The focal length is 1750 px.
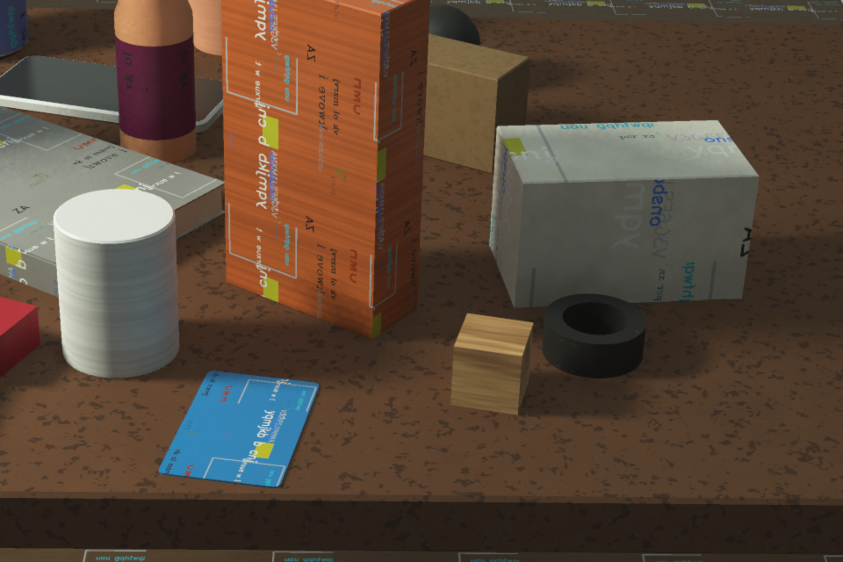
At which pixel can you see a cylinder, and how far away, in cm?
[117,283], 79.9 cm

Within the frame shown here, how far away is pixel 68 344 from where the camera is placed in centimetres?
82.6

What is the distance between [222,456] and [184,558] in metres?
0.993

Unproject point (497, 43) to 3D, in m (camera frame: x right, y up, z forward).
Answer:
(0.053, 0.166, 1.227)

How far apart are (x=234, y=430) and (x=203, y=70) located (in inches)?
17.01

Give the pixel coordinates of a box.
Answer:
(621, 212)

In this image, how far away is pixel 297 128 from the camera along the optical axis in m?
0.839

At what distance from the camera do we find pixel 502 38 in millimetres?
1237

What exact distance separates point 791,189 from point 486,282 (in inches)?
8.83

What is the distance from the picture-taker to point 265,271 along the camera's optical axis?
889 millimetres

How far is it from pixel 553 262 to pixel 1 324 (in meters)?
0.273

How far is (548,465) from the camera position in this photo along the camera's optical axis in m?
0.775

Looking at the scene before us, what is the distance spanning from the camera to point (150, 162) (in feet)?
3.249

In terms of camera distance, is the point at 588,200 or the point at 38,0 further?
the point at 38,0

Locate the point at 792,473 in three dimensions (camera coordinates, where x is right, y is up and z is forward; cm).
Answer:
(16.4, -8.5, 77.6)

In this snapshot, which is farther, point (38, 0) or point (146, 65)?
point (38, 0)

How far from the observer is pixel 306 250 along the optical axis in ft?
2.843

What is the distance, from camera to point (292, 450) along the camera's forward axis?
0.776 m

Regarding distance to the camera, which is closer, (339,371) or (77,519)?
(77,519)
